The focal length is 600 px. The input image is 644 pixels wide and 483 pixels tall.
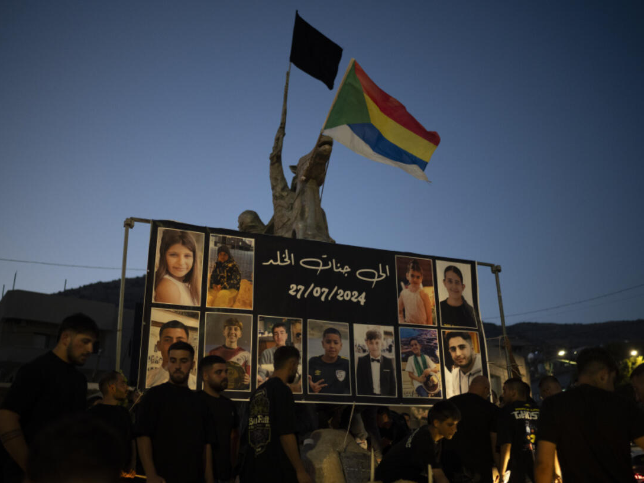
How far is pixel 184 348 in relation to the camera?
15.0 feet

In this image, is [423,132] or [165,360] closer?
[165,360]

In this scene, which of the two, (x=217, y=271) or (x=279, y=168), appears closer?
(x=217, y=271)

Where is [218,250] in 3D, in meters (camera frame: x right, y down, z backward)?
(-1.49, 0.14, -8.64)

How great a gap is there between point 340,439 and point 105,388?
3.94 meters

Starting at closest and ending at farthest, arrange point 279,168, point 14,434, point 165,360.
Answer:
point 14,434 → point 165,360 → point 279,168

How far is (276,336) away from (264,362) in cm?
43

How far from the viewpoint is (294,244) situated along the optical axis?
9180 millimetres

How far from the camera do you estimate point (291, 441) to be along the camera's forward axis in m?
4.27

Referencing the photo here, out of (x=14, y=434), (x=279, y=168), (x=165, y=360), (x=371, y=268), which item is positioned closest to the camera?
(x=14, y=434)

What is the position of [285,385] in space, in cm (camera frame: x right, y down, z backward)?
(-27, 109, -452)

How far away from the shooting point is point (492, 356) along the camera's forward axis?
22553mm

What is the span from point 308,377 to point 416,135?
470 centimetres

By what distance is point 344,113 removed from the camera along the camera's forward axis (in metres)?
9.85

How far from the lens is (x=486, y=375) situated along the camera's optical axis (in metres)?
9.45

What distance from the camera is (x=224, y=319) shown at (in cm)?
831

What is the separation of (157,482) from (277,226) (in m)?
7.78

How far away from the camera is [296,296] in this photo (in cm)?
888

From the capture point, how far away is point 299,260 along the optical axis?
9.11 meters

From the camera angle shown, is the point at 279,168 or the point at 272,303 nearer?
the point at 272,303

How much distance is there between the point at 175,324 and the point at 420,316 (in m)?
3.89

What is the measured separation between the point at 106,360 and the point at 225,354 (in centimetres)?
3486

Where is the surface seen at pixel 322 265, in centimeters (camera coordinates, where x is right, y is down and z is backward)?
(1, 38, -926)
